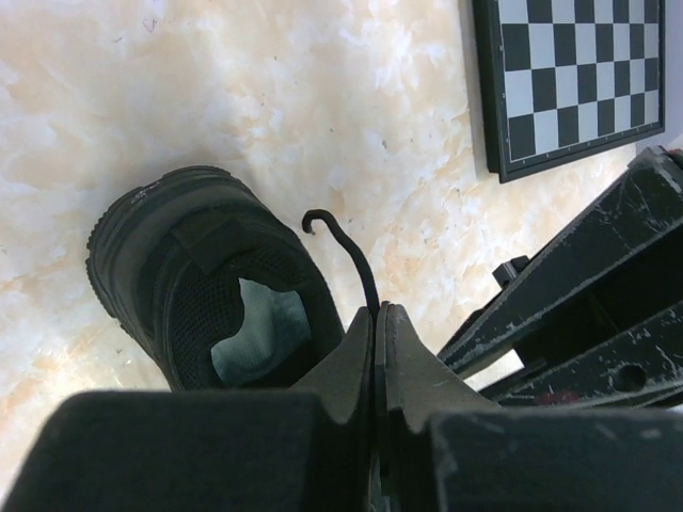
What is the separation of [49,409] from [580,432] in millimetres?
269

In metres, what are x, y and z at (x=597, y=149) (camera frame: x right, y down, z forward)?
(0.260, -0.108, 0.445)

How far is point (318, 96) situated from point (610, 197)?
0.675 feet

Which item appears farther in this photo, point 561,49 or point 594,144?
point 594,144

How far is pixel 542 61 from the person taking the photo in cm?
37.9

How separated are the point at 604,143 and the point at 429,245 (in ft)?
0.81

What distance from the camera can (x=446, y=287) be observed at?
38.1 centimetres

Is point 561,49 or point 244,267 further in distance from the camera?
point 561,49

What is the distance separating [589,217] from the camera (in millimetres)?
135

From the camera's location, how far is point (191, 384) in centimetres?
18.4

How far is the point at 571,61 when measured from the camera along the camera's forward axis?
40.3 centimetres

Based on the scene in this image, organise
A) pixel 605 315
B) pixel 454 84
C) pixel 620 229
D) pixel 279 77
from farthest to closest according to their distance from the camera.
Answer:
pixel 454 84 → pixel 279 77 → pixel 605 315 → pixel 620 229

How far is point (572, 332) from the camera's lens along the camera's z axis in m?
0.16

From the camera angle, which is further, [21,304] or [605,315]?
[21,304]

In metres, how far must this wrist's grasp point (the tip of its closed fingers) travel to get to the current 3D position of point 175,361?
0.09

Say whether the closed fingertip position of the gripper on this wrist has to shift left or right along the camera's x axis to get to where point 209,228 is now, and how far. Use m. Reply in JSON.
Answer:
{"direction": "left", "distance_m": 0.062}

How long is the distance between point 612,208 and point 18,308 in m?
0.25

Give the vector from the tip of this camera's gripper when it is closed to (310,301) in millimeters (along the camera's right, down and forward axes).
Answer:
(-27, 0, 54)

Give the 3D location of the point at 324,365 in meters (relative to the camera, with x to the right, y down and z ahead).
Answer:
(-0.003, 0.022, 0.094)

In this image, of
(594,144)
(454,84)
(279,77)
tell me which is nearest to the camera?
(279,77)

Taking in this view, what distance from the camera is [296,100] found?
286 millimetres

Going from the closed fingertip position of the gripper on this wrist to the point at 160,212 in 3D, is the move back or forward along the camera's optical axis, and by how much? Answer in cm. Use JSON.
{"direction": "forward", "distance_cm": 4.9}

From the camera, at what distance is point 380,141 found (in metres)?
0.32

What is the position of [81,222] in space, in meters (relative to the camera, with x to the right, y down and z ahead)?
(-0.125, -0.016, 0.235)

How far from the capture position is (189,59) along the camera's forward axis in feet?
0.82

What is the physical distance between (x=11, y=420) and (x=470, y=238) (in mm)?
324
